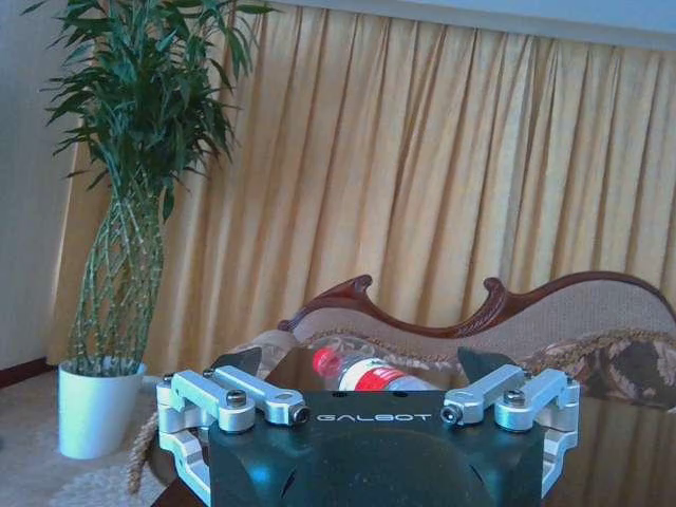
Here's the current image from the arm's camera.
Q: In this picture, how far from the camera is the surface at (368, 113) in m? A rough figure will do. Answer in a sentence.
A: Relative to the camera, the surface at (368, 113) sits at a depth of 2.4 m.
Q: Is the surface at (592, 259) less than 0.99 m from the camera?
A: No.
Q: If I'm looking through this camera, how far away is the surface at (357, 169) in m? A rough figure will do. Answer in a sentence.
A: Along the camera's viewing axis, the surface at (357, 169) is 2.4 m out.
